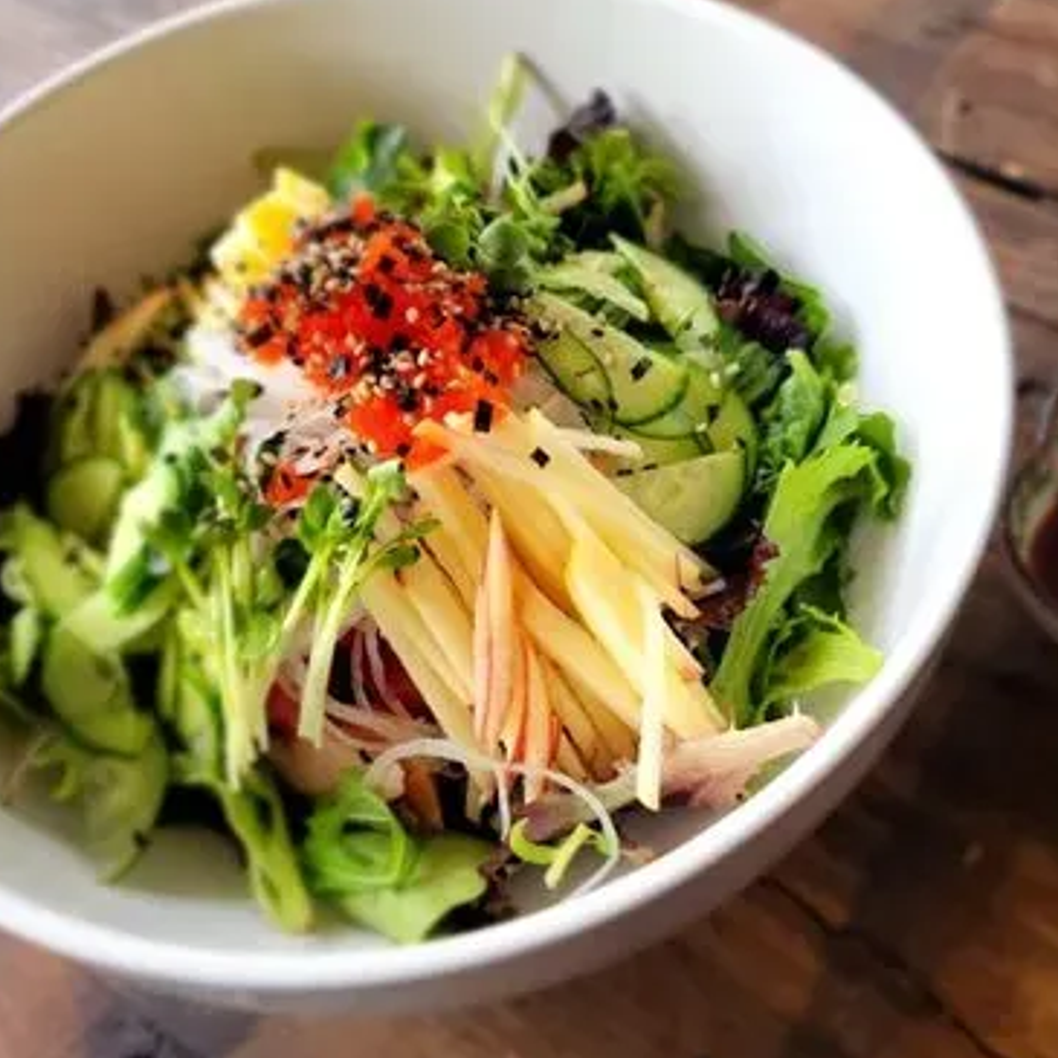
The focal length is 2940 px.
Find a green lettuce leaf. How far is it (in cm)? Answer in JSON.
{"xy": [810, 546], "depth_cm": 50.1}
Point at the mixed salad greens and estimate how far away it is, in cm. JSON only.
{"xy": [424, 529], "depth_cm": 48.8}
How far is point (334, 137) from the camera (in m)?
0.59
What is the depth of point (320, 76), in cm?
57.6
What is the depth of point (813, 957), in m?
0.52
